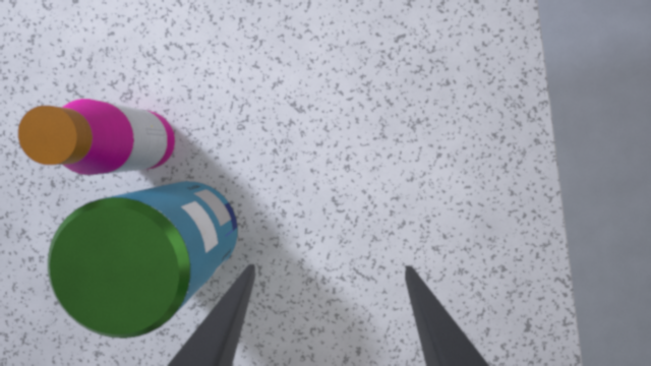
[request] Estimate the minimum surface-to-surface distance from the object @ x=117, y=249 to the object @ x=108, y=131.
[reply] 0.016m.
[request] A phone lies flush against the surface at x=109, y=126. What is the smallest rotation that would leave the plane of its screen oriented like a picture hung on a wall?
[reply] 24°.
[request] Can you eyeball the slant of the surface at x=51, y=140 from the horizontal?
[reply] 0°.
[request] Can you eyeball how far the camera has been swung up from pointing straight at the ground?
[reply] 5°.
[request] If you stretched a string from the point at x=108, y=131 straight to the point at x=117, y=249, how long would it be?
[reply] 0.068m.
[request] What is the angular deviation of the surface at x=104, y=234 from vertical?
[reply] 90°.
